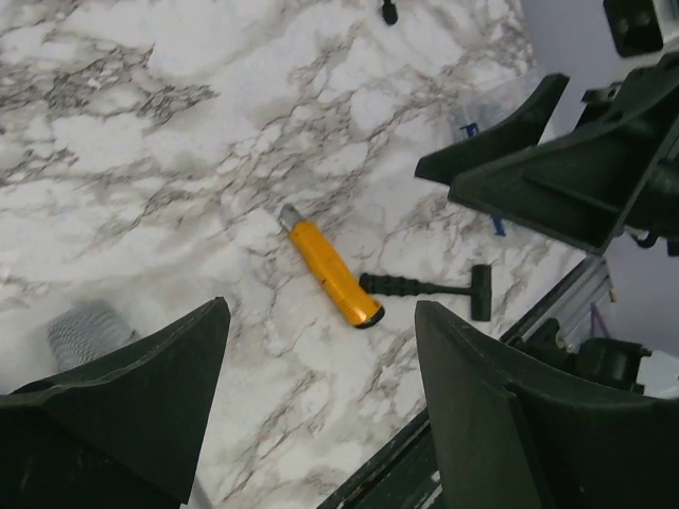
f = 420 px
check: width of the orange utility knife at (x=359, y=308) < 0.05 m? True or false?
True
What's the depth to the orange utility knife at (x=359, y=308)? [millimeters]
About 396 mm
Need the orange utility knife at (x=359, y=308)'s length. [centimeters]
About 13.8 cm
